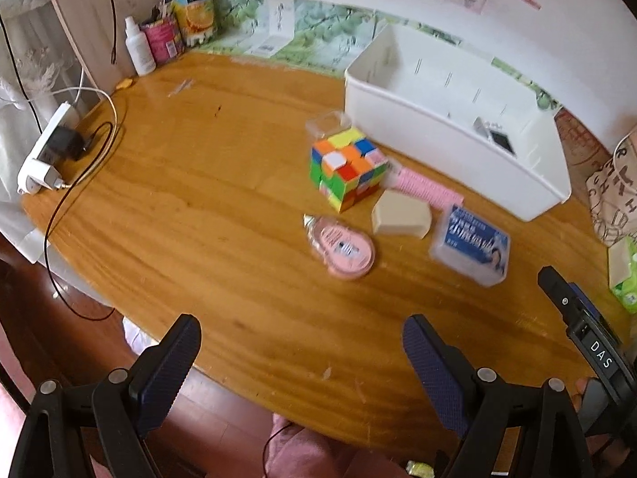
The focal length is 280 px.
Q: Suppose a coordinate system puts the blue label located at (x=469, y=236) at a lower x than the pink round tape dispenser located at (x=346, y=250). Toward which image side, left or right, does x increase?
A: Left.
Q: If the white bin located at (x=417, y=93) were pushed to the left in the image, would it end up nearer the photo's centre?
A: Yes.
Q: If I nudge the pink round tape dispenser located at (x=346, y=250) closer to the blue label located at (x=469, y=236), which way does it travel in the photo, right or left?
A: Right.
